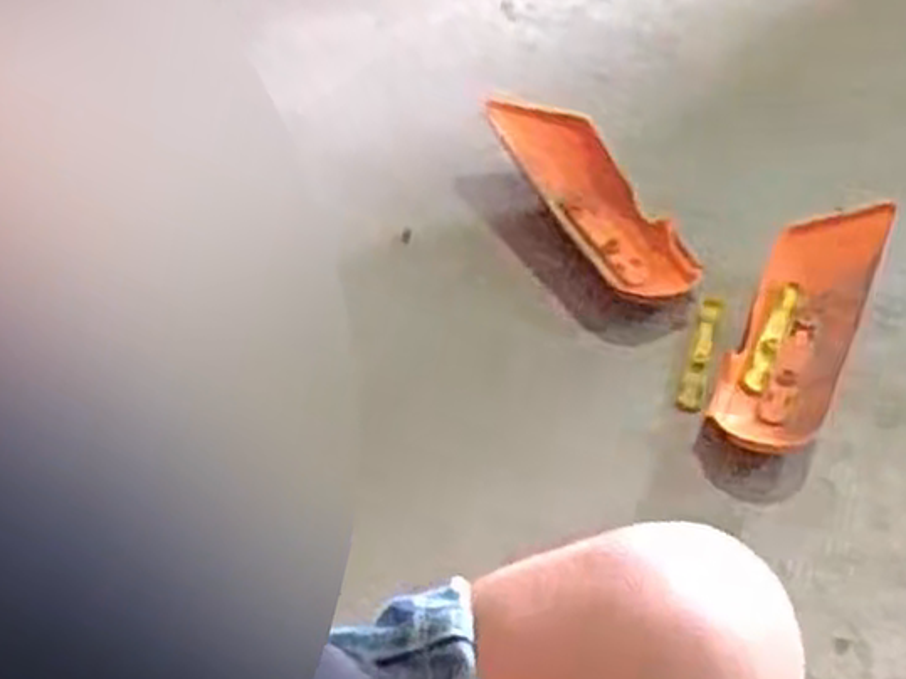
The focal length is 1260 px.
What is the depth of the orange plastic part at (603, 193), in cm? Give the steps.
Opposite edges: (514, 102), (675, 304)
Actual span ~ 28.0 cm
Span in pixels = sqrt((675 - 514)**2 + (304 - 102)**2) = 258 px
Depth = focal length * actual span / span in pixels = 1260 * 28.0 / 258 = 136.7 cm
